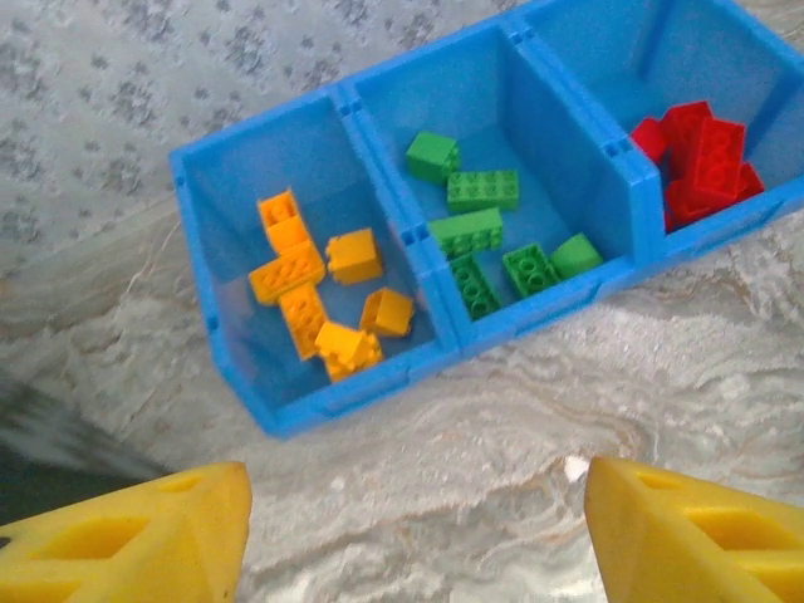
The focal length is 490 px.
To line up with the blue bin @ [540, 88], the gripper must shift right.
